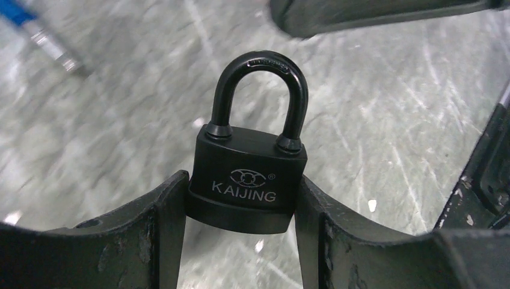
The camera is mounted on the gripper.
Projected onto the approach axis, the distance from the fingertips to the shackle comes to 0.014 m.
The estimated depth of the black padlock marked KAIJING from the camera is 0.117 m.
